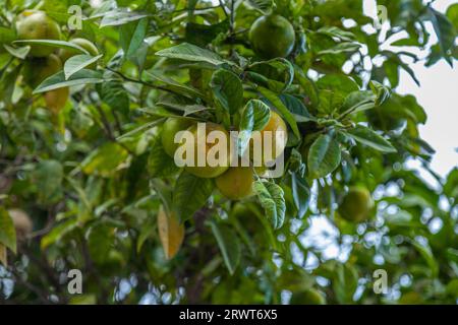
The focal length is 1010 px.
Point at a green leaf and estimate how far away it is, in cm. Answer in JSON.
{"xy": [191, 54], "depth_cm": 112.5}
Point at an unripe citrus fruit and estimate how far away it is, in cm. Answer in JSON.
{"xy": [209, 150], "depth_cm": 115.6}
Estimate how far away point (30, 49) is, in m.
1.328
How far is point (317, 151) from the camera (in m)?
1.181
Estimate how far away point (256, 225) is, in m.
1.658
